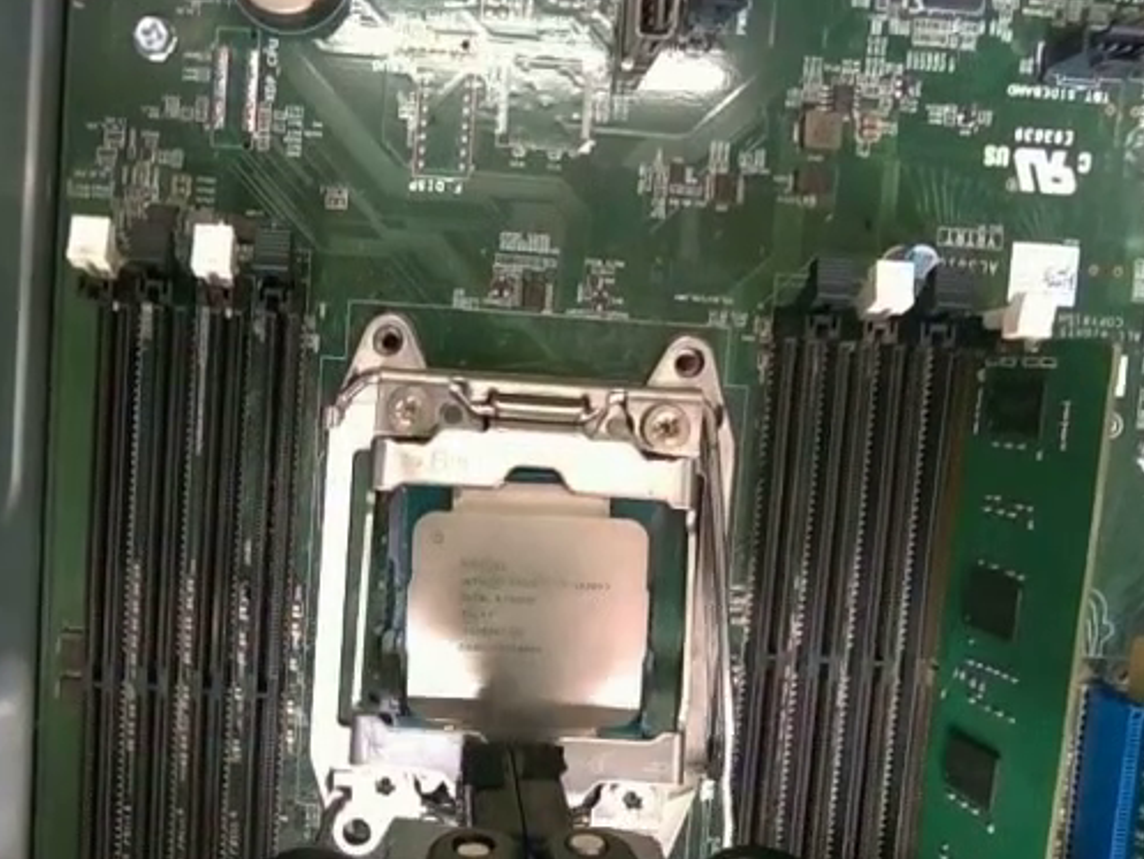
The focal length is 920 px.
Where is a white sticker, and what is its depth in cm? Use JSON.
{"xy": [1043, 265], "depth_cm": 17.1}
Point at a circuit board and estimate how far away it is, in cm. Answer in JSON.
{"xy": [466, 169], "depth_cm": 16.9}
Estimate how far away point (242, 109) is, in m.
0.167
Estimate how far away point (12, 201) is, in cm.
15.7
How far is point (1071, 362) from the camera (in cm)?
14.4
